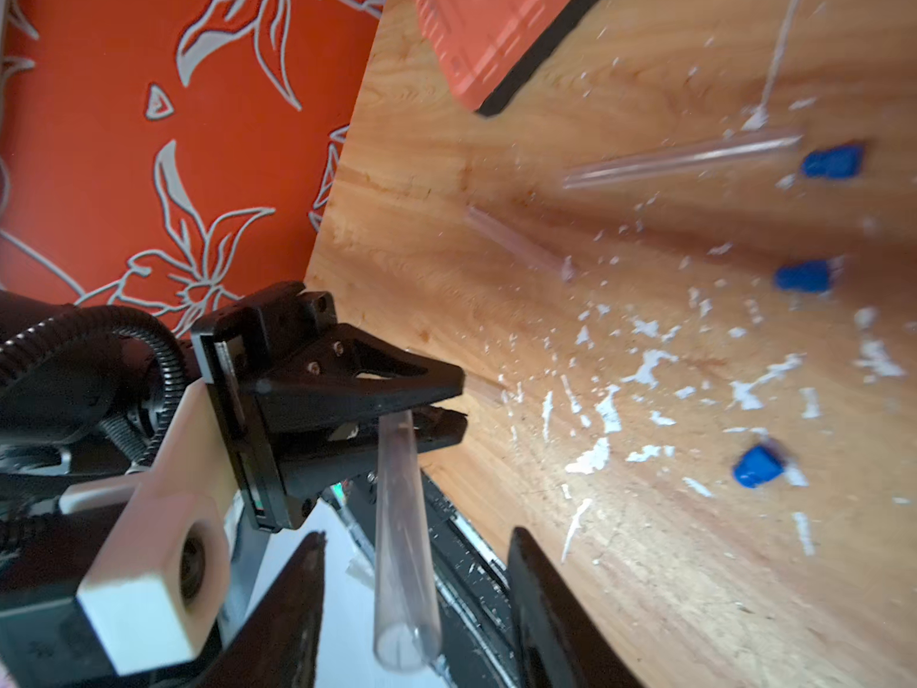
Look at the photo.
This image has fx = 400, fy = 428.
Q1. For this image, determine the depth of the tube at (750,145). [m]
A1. 0.246

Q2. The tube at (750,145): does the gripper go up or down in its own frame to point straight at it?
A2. up

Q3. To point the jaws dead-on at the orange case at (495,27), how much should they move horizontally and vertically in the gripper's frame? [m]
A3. right 0.065; up 0.153

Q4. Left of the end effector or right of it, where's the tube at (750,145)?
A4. right

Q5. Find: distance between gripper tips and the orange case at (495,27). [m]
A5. 0.401

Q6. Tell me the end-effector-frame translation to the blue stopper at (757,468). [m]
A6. right 0.181; down 0.070; forward 0.096

